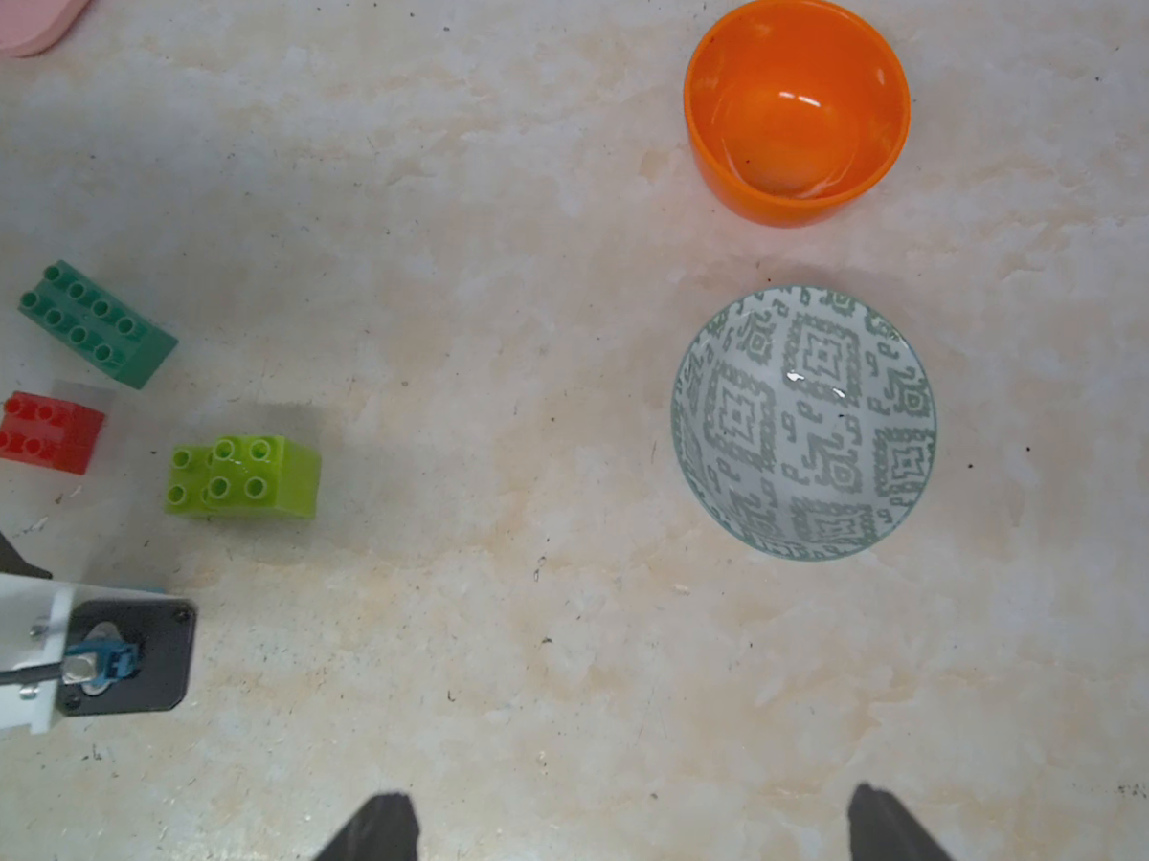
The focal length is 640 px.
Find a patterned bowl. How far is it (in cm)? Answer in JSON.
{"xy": [804, 403], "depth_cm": 31.7}
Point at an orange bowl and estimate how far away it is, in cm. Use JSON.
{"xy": [798, 92], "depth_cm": 34.2}
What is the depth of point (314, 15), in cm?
37.6
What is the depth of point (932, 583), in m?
0.318
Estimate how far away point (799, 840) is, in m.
0.296
